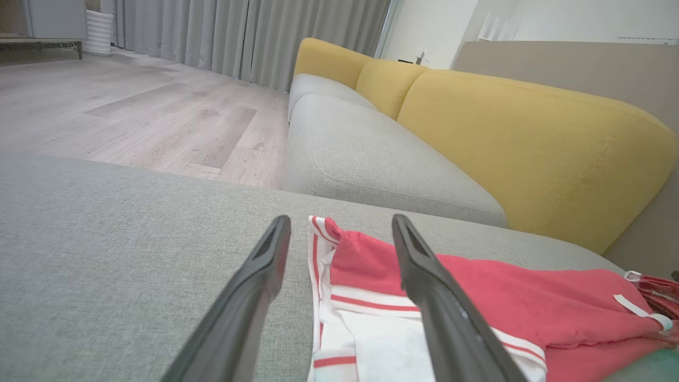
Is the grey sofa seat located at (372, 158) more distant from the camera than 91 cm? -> No.
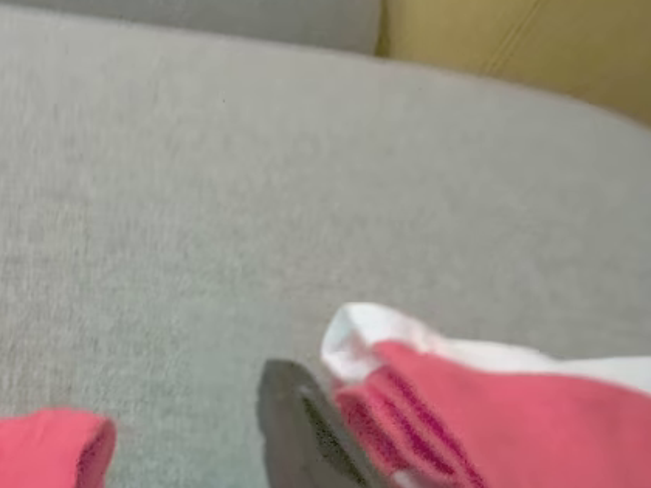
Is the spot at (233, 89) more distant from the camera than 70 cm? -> No.
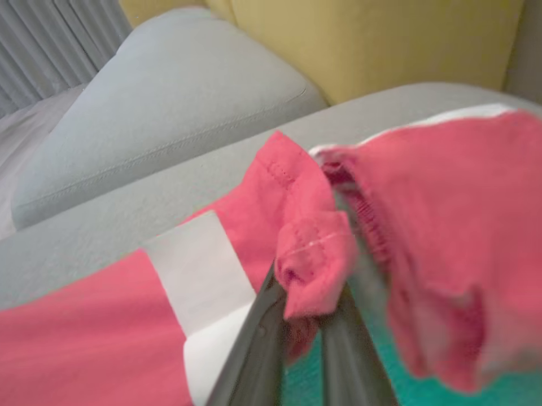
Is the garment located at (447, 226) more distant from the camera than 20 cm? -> No.
